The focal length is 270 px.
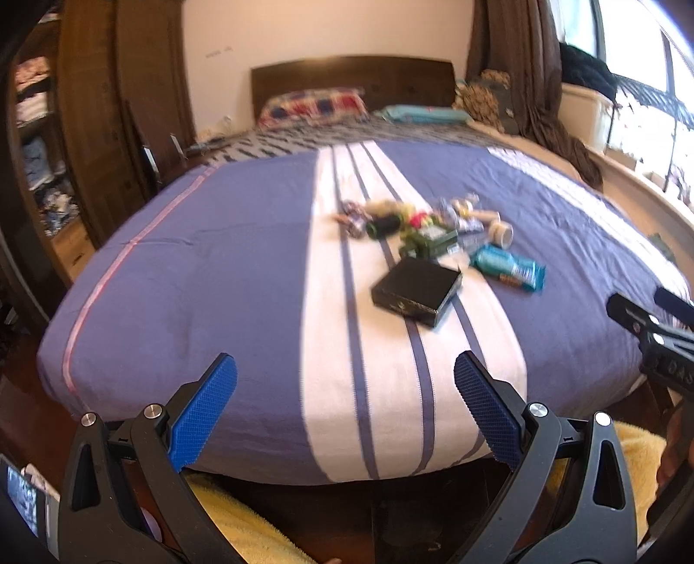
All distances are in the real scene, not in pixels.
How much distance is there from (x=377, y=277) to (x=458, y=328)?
10.9cm

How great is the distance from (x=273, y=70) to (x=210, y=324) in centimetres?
193.5

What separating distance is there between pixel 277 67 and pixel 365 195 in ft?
5.55

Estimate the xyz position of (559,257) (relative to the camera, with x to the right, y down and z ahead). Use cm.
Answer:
(30.9, -3.3, 29.8)

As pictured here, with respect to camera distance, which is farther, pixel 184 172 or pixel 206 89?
pixel 206 89

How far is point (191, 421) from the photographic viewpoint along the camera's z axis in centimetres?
6.8

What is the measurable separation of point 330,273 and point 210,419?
0.24 m

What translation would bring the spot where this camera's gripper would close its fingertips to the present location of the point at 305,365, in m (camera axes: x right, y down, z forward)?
(-0.037, 0.039, 0.090)

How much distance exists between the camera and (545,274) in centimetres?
27.3

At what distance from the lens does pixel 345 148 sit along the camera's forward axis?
2.680ft

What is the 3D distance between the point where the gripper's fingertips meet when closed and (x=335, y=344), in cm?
10.6

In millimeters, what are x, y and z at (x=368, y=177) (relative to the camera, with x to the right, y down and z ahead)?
(46, -231, 571)

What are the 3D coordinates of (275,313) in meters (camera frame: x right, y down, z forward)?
(-0.075, 0.034, 0.268)

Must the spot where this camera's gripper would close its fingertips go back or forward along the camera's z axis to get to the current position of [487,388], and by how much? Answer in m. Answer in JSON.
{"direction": "back", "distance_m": 0.051}

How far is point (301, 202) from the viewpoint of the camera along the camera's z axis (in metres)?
0.48

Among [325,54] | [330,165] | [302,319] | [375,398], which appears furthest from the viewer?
[325,54]

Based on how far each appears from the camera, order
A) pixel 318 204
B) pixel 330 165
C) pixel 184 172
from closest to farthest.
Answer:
pixel 318 204 → pixel 330 165 → pixel 184 172

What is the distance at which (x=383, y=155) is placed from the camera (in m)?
0.71

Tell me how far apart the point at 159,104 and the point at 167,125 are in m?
0.17

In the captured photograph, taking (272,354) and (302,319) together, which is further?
(302,319)

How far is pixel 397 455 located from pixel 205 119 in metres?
2.32

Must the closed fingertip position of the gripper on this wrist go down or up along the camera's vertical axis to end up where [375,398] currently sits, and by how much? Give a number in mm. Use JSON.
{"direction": "down", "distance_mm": 60}

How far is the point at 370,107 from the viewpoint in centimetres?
159.3

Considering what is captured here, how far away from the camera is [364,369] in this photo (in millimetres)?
214

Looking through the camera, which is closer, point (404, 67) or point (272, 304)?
point (272, 304)

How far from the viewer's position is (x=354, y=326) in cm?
24.7

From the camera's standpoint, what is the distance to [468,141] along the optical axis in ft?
3.25
